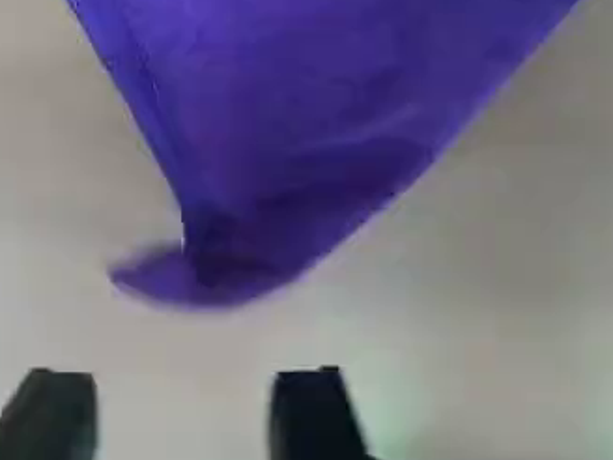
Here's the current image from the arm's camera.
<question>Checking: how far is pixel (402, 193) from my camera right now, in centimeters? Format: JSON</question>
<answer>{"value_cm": 27}</answer>
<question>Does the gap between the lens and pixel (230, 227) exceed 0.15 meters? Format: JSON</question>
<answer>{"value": true}</answer>
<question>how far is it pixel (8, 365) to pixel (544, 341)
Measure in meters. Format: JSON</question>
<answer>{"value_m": 0.26}</answer>
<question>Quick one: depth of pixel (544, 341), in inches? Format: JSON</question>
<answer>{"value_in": 13}</answer>
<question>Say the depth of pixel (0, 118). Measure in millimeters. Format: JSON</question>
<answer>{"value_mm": 255}</answer>
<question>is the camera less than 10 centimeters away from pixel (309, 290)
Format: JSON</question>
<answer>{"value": false}</answer>
